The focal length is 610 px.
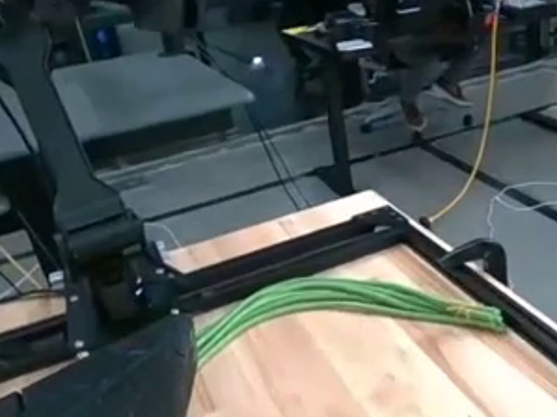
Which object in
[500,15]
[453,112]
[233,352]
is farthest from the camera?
[453,112]

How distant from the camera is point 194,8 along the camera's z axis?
0.43 meters

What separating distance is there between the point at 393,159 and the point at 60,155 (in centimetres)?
284.4

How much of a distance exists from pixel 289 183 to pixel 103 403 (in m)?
3.21

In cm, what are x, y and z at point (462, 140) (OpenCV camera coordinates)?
(108.9, -40.1, 345.0)

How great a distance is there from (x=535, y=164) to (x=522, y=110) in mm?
894

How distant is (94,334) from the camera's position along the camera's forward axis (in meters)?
0.70

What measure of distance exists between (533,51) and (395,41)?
8.466ft

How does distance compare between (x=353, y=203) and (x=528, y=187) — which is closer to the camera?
(x=353, y=203)

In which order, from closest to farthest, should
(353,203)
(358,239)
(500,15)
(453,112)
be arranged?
1. (358,239)
2. (353,203)
3. (500,15)
4. (453,112)

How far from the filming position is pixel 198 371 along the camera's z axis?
644 millimetres

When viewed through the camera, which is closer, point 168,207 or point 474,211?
point 474,211

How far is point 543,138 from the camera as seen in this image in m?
3.31

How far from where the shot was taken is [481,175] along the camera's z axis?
117.41 inches

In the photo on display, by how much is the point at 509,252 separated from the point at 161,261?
1.86 metres

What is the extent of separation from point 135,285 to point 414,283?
32.6 cm

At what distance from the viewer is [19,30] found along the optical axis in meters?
0.68

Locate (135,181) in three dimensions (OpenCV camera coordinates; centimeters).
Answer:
(-81.2, -15.3, 367.0)

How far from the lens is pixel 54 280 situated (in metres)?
0.86

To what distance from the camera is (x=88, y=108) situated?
117.7cm

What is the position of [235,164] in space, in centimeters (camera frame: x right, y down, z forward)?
(-23.4, -25.4, 363.7)

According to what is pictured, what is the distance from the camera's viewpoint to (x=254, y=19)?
368.4 centimetres
